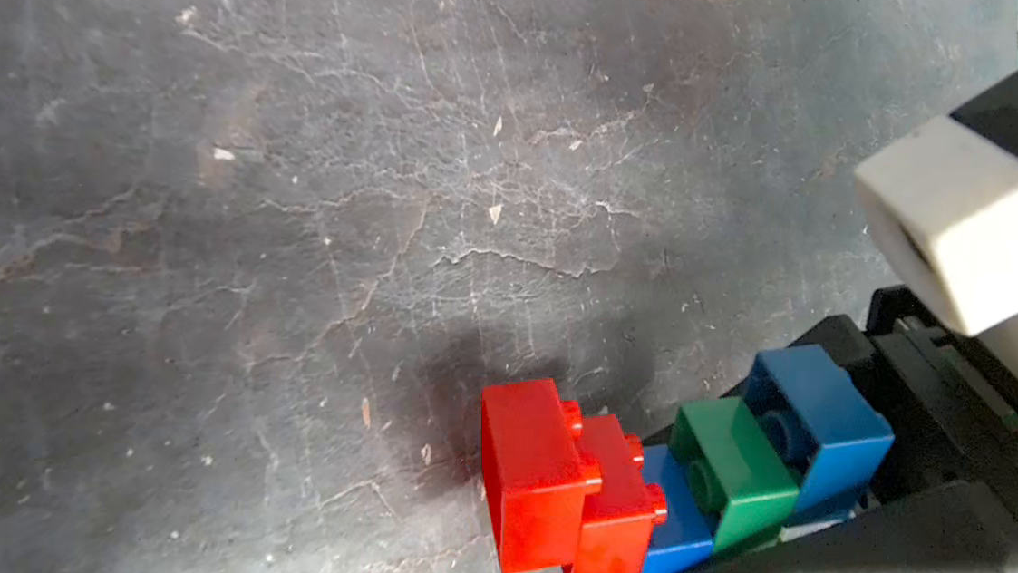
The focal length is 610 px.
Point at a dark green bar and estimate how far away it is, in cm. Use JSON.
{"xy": [731, 471], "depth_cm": 16.0}
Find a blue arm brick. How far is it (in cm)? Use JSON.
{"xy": [822, 422], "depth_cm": 15.7}
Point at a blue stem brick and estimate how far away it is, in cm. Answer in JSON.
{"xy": [674, 539], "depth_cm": 16.0}
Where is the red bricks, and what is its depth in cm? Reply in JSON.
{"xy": [557, 488], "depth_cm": 13.8}
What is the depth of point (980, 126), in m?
0.12
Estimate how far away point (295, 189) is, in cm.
14.4
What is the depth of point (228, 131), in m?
0.14
